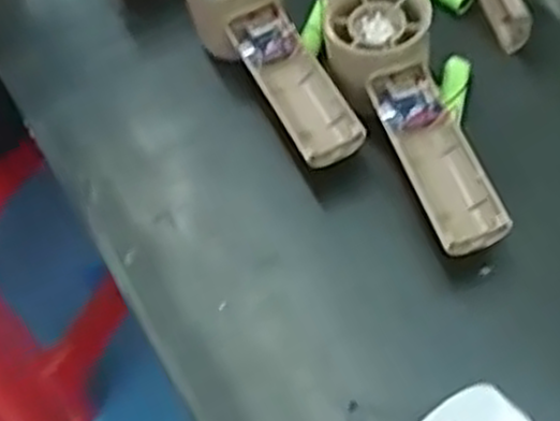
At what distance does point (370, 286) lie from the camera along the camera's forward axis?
1.336 ft

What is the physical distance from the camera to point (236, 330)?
0.408m

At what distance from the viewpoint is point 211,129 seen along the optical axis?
480mm

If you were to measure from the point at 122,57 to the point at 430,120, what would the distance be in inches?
8.33

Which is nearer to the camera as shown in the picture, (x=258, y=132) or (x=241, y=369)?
(x=241, y=369)

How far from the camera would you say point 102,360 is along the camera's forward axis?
116.3 cm

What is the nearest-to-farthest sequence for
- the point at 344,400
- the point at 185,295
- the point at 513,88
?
the point at 344,400 → the point at 185,295 → the point at 513,88

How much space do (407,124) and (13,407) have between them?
2.824 ft

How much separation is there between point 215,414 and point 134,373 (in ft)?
2.632

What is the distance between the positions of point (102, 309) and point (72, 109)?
645 mm

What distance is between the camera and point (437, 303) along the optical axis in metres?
0.396

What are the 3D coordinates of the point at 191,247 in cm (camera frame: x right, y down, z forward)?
(-4.4, 1.8, 43.7)

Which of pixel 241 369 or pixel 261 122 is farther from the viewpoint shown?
pixel 261 122

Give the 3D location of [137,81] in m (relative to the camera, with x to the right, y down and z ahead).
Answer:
(-0.086, -0.079, 0.516)

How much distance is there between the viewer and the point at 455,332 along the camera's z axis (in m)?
0.390

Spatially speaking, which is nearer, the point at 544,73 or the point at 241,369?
the point at 241,369

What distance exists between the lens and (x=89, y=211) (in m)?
0.464

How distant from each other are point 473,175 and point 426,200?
26 millimetres

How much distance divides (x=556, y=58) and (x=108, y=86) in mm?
268

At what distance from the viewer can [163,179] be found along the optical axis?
461mm

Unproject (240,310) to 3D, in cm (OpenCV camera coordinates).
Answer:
(-1.8, 4.8, 41.4)

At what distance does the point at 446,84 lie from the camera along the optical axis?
450 mm

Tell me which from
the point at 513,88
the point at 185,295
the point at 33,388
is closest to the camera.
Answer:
the point at 185,295
